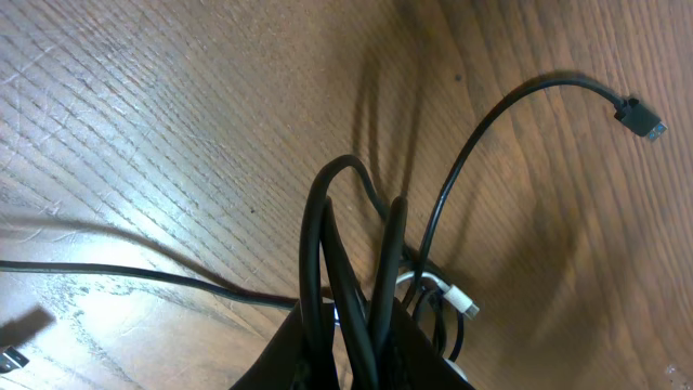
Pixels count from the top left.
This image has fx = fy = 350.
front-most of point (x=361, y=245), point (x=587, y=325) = Point (x=361, y=245).
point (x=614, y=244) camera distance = 0.273 meters.
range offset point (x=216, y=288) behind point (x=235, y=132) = 0.028 meters.
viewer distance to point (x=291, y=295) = 0.212 meters.
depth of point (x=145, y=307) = 0.191 meters.
